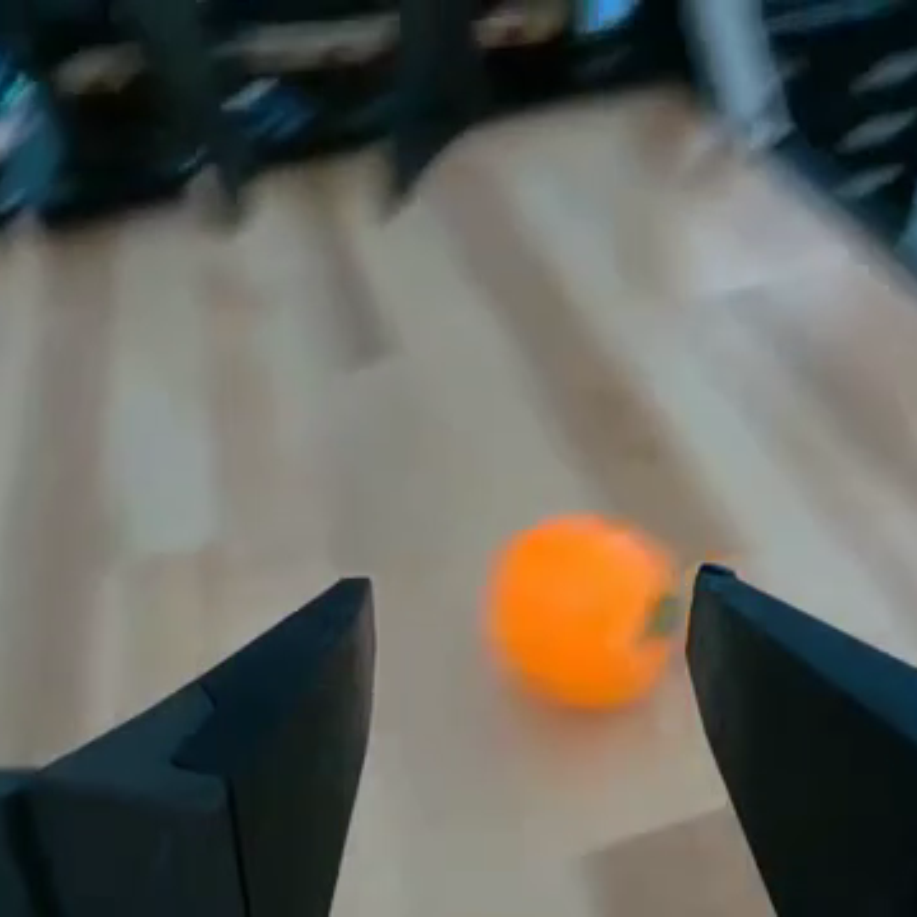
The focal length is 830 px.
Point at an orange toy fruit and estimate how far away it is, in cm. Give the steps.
Location: (584, 615)
Endpoints: (585, 518), (585, 706)
Apparent span = 706 − 518 = 188 px
Actual span ≈ 5.4 cm
Distance from the camera = focal length × actual span / apparent span = 830 × 5.4 / 188 = 23.8 cm
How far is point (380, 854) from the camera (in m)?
0.23
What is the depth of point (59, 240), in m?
0.50
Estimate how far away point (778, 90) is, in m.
0.58
